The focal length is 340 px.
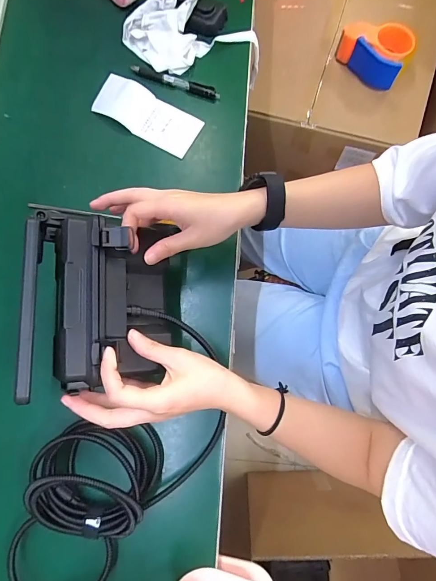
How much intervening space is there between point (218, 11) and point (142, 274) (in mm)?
423

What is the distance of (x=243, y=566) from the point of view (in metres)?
0.402

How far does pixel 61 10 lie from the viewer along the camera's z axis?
0.510m

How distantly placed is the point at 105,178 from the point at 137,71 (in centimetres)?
17.0

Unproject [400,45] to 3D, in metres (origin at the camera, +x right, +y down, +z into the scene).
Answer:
(0.350, -0.468, 0.654)

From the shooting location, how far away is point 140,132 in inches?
19.54

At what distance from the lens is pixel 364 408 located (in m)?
0.512

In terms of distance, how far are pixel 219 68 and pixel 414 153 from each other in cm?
30.6

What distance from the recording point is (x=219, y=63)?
508 mm

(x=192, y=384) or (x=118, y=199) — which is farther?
(x=118, y=199)

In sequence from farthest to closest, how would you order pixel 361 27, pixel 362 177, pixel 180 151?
pixel 361 27
pixel 180 151
pixel 362 177

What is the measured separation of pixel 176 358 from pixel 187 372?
18 millimetres

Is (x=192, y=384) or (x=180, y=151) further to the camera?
(x=180, y=151)

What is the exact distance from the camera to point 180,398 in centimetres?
31.3

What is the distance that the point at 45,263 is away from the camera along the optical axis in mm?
410

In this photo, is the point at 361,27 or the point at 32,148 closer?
the point at 32,148

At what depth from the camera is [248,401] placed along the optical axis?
1.105 ft

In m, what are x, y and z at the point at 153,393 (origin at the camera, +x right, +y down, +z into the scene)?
(-0.059, 0.094, 0.306)

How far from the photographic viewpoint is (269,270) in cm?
69.5

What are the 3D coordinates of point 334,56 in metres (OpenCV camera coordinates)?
(0.240, -0.482, 0.704)

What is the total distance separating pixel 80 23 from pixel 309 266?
0.536 metres

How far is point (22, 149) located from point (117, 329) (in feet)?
1.194

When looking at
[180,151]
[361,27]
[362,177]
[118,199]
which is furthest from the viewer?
[361,27]
